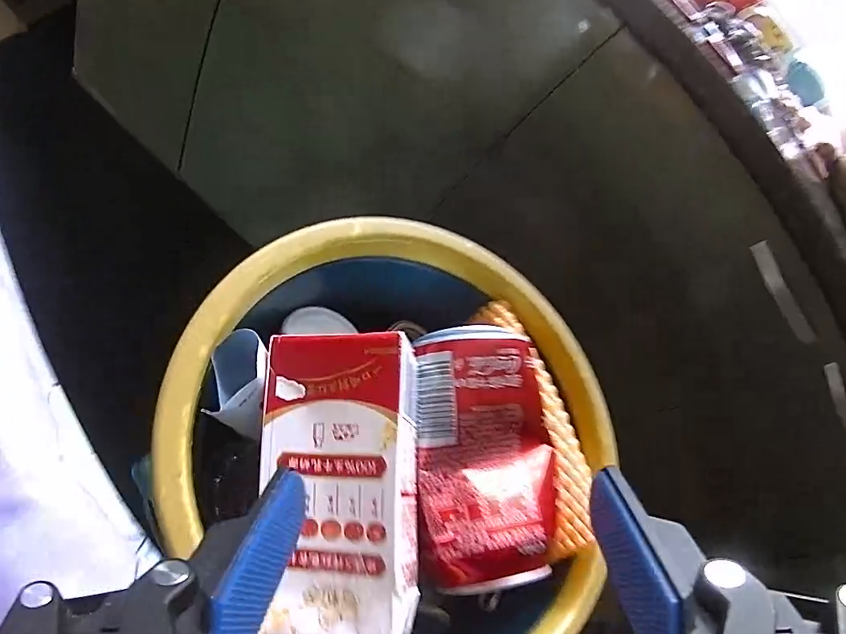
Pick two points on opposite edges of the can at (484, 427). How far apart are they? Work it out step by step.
Physical size ~ 11.3 cm
Endpoints: (482, 325), (489, 592)
Size in pixels = sqrt((489 - 482)**2 + (592 - 325)**2) = 267 px
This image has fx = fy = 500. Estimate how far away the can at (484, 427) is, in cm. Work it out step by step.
Depth = focal length * physical size / size in pixels = 500 * 11.3 / 267 = 21.2 cm
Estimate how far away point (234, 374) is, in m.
0.182
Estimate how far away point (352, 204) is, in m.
0.640
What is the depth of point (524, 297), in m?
0.271
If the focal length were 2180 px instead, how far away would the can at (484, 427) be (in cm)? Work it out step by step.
Depth = focal length * physical size / size in pixels = 2180 * 11.3 / 267 = 92.3 cm
